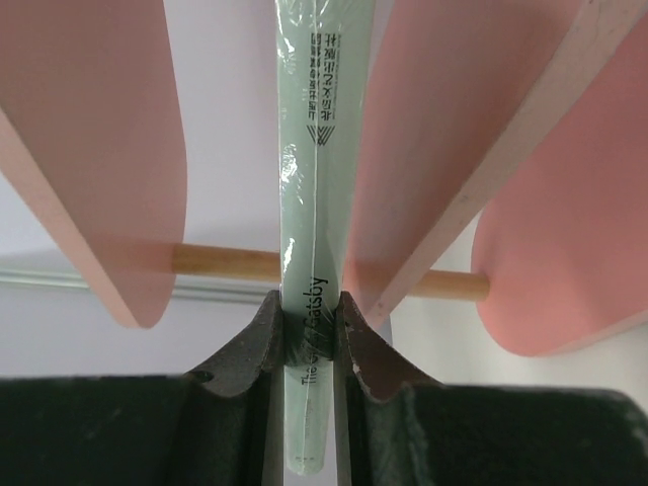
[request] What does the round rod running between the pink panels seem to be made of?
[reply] Light-coloured wood
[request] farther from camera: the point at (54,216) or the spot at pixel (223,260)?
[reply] The spot at pixel (223,260)
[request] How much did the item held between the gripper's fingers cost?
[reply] Can't tell from the photo
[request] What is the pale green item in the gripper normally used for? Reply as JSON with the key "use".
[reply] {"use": "reading"}
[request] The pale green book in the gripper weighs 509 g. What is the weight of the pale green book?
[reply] 509 g
